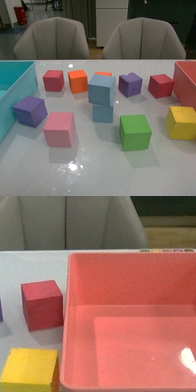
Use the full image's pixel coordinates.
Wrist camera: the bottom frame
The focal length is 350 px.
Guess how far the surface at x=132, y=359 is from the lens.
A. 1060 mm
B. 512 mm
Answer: B.
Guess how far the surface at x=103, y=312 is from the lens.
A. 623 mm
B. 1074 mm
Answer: A.
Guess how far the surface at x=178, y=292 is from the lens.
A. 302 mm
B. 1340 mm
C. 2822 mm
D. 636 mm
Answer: D.
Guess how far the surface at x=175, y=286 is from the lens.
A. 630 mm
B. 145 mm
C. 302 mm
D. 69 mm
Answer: A.
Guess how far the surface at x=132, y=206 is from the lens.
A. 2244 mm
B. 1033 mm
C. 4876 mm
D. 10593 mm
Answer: B.
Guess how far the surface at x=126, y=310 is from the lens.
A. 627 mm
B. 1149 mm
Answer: A.
